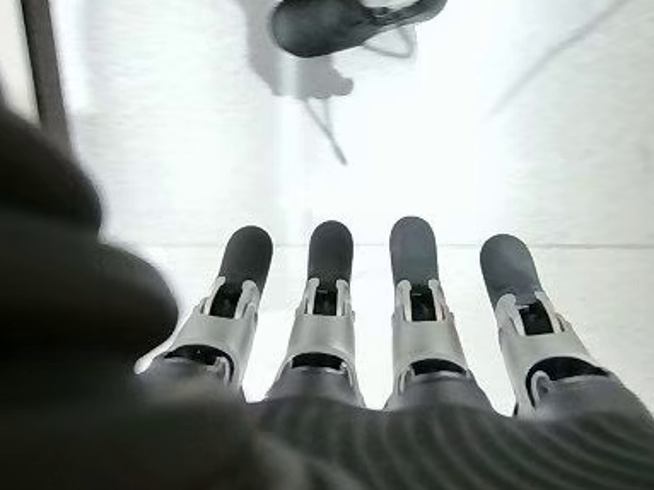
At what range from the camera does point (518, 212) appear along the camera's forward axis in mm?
510

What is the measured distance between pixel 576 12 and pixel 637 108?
106mm

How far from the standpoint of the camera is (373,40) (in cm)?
48.8

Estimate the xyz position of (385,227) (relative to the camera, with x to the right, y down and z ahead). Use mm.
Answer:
(60, -18, 528)

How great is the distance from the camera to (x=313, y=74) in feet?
1.636

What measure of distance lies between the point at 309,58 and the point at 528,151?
231mm

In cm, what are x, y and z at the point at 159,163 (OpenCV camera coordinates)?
(-17.4, -8.6, 52.7)

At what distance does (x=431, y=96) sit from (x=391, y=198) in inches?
4.19

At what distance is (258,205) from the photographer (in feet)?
1.745

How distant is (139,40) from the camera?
50.1 cm

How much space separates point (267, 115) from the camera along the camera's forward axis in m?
0.511

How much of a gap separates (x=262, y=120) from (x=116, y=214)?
0.184 metres

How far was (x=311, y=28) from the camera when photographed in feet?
1.513

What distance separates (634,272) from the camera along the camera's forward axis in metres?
0.511

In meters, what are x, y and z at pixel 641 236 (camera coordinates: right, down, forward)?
(0.309, -0.009, 0.502)

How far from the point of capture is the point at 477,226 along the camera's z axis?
20.36 inches

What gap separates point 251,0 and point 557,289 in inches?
16.47

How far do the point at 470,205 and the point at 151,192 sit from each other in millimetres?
331
